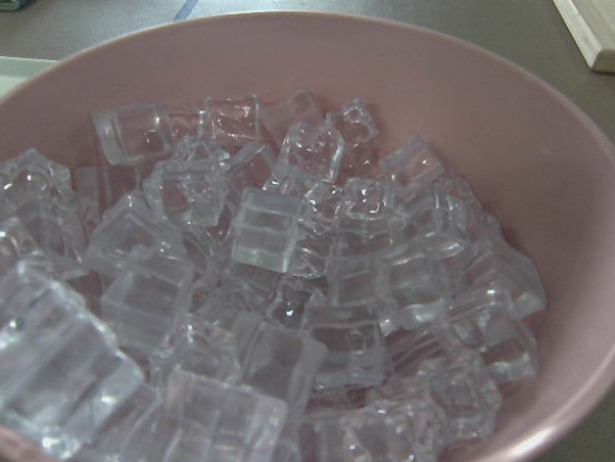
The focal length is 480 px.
Question: distance camera the surface at [452, 359]
Give it in inches. A rough figure will do. Reply in plain English.
Answer: The image puts the surface at [452, 359] at a depth of 6 inches.

Question: distance camera the surface at [551, 10]
Give it in inches. A rough figure will do. Reply in plain English.
Answer: The image puts the surface at [551, 10] at a depth of 17 inches.

Question: distance camera the surface at [18, 452]
Give it in inches. A rough figure will do. Reply in plain English.
Answer: The image puts the surface at [18, 452] at a depth of 3 inches.

Question: distance camera the surface at [320, 111]
Give it in inches. A rough figure will do. Reply in plain English.
Answer: The image puts the surface at [320, 111] at a depth of 9 inches.

Question: distance camera the surface at [0, 18]
Give it in inches. A rough figure will do. Reply in plain English.
Answer: The image puts the surface at [0, 18] at a depth of 16 inches.

Question: distance camera the surface at [262, 96]
Give it in inches. A rough figure will do. Reply in plain English.
Answer: The image puts the surface at [262, 96] at a depth of 9 inches.

Question: Checking: how far is the surface at [451, 33] from my camera right now, in inches? A rough figure will do. Reply in plain English.
Answer: From the viewpoint of this photo, the surface at [451, 33] is 16 inches away.

